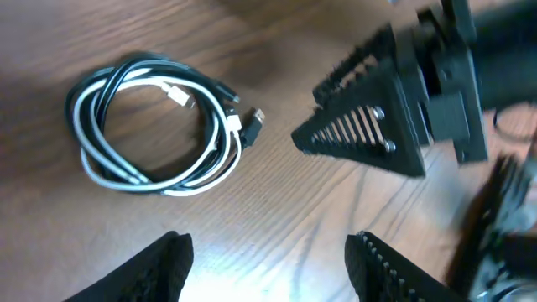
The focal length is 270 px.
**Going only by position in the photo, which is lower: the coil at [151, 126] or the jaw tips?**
The jaw tips.

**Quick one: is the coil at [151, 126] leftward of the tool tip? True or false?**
True.

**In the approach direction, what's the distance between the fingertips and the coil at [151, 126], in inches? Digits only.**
5.9

